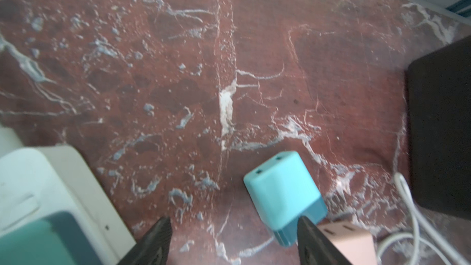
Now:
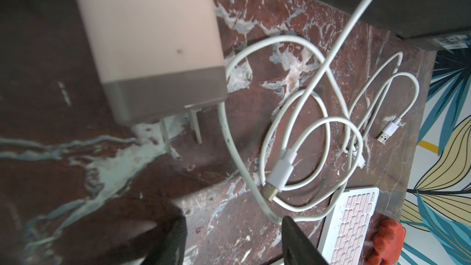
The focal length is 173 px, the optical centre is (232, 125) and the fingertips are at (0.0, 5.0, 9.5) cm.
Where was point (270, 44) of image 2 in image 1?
[393, 241]
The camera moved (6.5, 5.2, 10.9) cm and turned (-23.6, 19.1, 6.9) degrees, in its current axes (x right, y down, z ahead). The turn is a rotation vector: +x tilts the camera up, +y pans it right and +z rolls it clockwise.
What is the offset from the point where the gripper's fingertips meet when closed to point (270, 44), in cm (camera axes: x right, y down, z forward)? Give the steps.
Same point in image 1: (393, 241)
Lens distortion: small, but non-square pixels can throw off triangulation
Depth ~ 11.1 cm
Right of the camera ~ 2.4 cm
Down from the camera ~ -4.9 cm
Offset = (right, down, depth) - fingertips = (2.4, -4.9, 11.1) - (0.0, 5.0, 9.5) = (2.4, -9.9, 1.6) cm
If I closed now, would that point be between the fingertips? no
